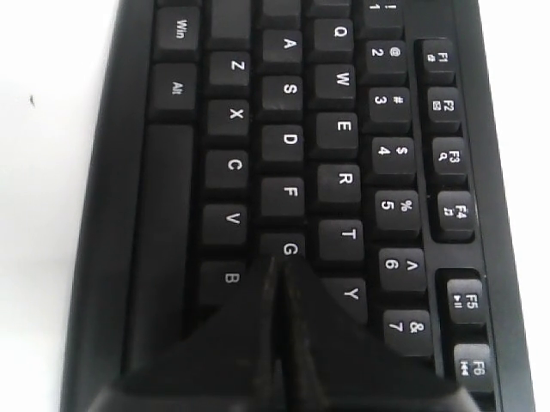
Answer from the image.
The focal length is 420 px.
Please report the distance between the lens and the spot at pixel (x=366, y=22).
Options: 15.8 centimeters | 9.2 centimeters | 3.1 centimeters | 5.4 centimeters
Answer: 15.8 centimeters
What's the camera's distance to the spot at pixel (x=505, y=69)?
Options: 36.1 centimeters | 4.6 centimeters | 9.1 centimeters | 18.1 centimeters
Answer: 18.1 centimeters
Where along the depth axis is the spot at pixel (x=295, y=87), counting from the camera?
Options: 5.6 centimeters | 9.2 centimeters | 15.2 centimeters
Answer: 15.2 centimeters
